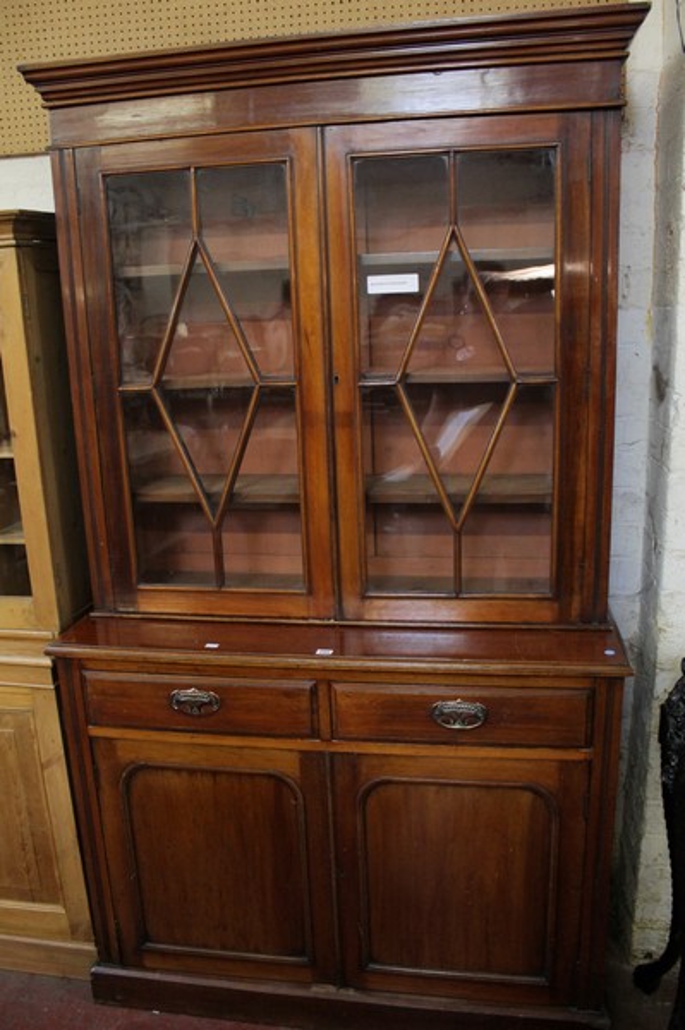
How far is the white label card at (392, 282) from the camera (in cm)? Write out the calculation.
Endpoints: (366, 285), (419, 283)
Physical span ≈ 10.7 cm
Apparent span = sqrt((419 - 366)^2 + (285 - 283)^2) = 53 px
Focal length ≈ 790 px
Depth = focal length * physical span / apparent span = 790 * 10.7 / 53 = 159.5 cm
